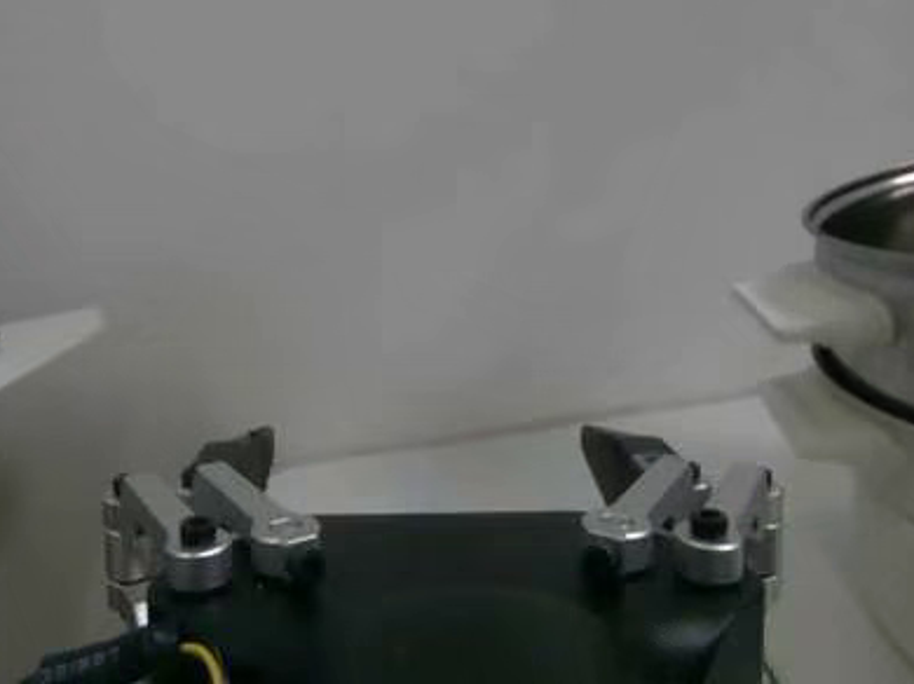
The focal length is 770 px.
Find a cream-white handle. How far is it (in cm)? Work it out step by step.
Position in the image: (800, 303)
Edge pixels: (736, 293), (889, 314)
Size in pixels = √((889 - 736)² + (314 - 293)²) = 154 px
Actual size ≈ 7.2 cm
Depth = focal length × actual size / size in pixels = 770 × 7.2 / 154 = 36.0 cm
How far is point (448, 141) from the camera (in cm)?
70.1
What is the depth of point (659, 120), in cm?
66.9
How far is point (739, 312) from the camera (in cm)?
69.2
